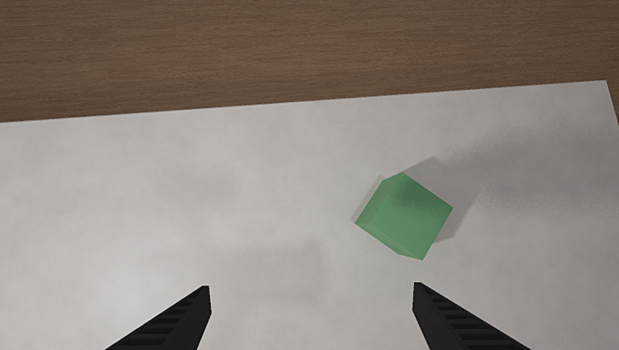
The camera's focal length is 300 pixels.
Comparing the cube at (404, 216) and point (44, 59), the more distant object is point (44, 59).
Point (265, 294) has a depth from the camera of 0.328 metres.
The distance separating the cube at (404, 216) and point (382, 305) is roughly 0.117 metres.
